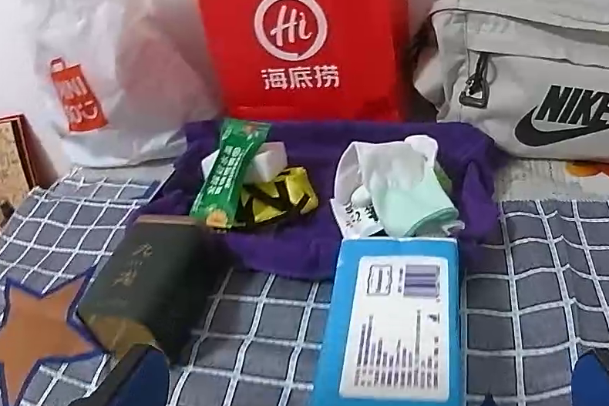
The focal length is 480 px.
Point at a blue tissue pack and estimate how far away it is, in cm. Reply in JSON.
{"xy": [389, 375], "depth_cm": 27.0}
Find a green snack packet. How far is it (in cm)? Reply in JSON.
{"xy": [243, 139], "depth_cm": 47.8}
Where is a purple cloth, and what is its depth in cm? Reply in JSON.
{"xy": [304, 246], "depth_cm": 39.3}
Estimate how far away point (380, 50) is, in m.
0.50
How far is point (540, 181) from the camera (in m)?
0.50
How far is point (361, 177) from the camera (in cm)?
41.7
